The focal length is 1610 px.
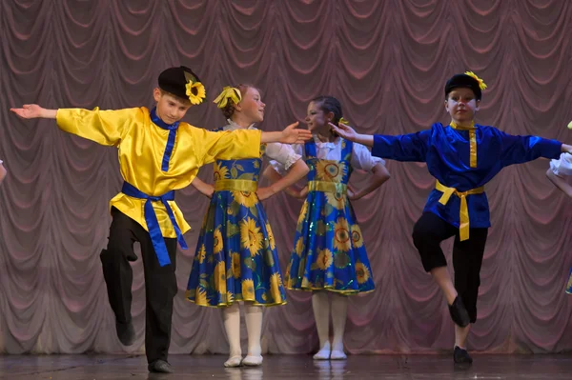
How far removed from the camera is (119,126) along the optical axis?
23.4 feet

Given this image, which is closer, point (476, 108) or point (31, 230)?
point (476, 108)

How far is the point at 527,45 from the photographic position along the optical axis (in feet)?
34.9

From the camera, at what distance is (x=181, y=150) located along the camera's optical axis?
23.9 ft

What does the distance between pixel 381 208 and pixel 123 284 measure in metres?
3.93

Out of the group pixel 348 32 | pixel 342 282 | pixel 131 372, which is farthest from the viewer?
pixel 348 32

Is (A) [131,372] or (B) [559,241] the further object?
(B) [559,241]

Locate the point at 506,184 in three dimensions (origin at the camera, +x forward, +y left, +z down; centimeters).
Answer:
(1051, -144, -4)

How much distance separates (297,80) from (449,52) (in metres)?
1.02

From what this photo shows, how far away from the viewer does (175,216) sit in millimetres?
7308

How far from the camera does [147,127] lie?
7.20m

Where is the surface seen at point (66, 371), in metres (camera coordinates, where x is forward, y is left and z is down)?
(7.35, 1.00, 0.83)

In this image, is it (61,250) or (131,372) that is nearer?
(131,372)

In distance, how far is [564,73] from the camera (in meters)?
10.6

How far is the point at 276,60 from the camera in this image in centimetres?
1069

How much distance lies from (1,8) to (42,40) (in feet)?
1.31

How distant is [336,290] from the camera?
905 cm

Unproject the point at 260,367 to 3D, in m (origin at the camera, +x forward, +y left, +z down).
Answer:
(7.99, 0.13, 0.88)

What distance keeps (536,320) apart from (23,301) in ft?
11.0

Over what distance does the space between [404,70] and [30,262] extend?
9.11 feet

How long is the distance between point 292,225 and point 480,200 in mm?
2601

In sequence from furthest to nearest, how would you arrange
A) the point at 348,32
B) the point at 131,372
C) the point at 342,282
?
the point at 348,32 → the point at 342,282 → the point at 131,372

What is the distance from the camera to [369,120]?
1068cm
